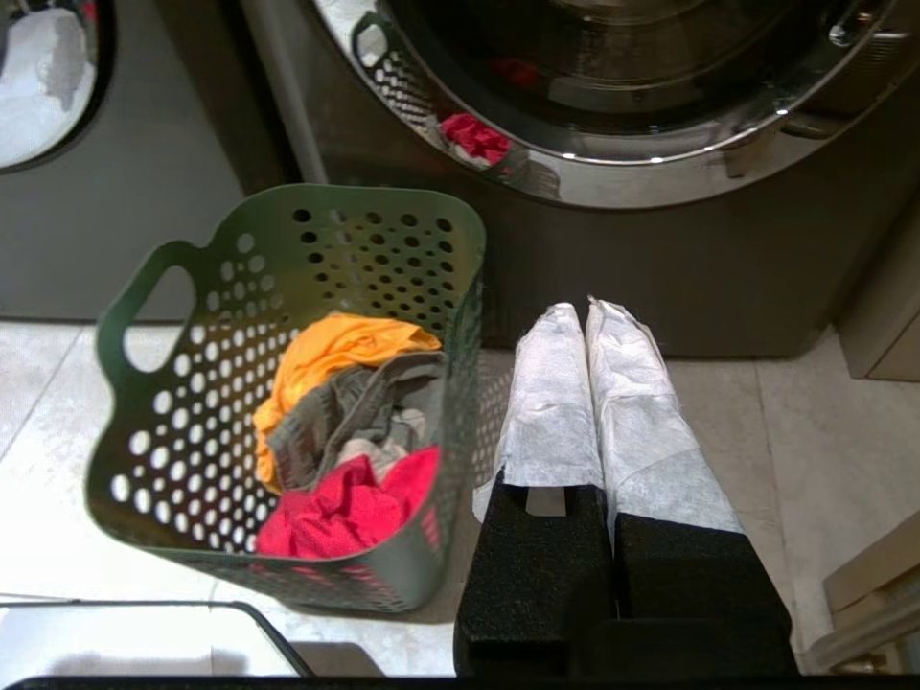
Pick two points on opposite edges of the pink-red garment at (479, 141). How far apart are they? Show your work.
True size ≈ 6.5 cm
Edge pixels: (445, 119), (503, 156)
Apparent size = sqrt((503 - 445)^2 + (156 - 119)^2) = 69 px
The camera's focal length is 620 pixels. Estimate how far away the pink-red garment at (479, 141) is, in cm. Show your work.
Distance = focal length * true size / apparent size = 620 * 6.5 / 69 = 58.4 cm
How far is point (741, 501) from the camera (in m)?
0.792
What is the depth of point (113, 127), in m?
0.649
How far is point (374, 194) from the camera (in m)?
0.657
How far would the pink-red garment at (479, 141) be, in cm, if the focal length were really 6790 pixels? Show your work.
Distance = focal length * true size / apparent size = 6790 * 6.5 / 69 = 639.6 cm
